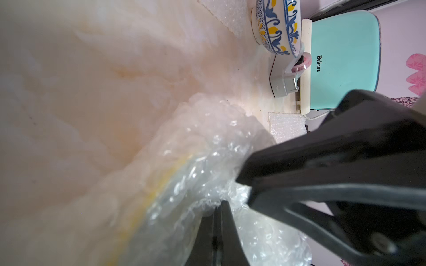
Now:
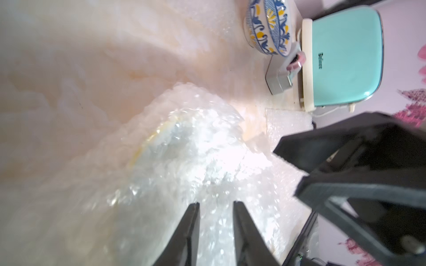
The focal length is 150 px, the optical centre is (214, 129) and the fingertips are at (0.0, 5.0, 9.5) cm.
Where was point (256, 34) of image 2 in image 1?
[267, 29]
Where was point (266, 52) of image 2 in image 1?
[276, 51]
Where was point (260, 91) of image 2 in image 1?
[264, 93]
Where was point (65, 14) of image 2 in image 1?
out of view
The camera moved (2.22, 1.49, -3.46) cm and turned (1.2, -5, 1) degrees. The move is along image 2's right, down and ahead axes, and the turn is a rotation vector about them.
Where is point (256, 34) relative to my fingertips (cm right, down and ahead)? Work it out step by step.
Same point in image 1: (267, 29)
Lens distortion: small
With the camera's turn undone = (267, 29) rotated by (-1.2, 5, -1) degrees = (280, 29)
Shift in x = 280 - 256 = 24 px
Pixels from centre = 280 - 214 = 66 px
Depth = (focal length * move right - pixels from centre * move ahead) / shift = (150 * 2.22 - 66 * (-3.46)) / 24 = (333 - (-228.36)) / 24 = 561.36 / 24 = 23.4 cm
Right of the camera ~ 6.6 cm
Down from the camera ~ -14.0 cm
Offset = (right, down, depth) - fingertips = (6.6, -14.0, 23.4) - (0.0, 5.0, 9.5) = (6.6, -19.0, 13.9) cm
Would closing now pinch that exact spot? no
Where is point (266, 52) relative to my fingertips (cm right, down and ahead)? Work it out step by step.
Same point in image 1: (276, 51)
Lens distortion: small
With the camera's turn undone = (276, 51) rotated by (-1.2, 5, -1) degrees = (290, 51)
Shift in x = 290 - 266 = 24 px
Pixels from centre = 290 - 214 = 76 px
Depth = (focal length * move right - pixels from centre * move ahead) / shift = (150 * 2.22 - 76 * (-3.46)) / 24 = (333 - (-262.96)) / 24 = 595.96 / 24 = 24.8 cm
Right of the camera ~ 8.7 cm
Down from the camera ~ -12.0 cm
Offset = (right, down, depth) - fingertips = (8.7, -12.0, 24.8) - (0.0, 5.0, 9.5) = (8.7, -17.0, 15.3) cm
Would closing now pinch that exact spot? no
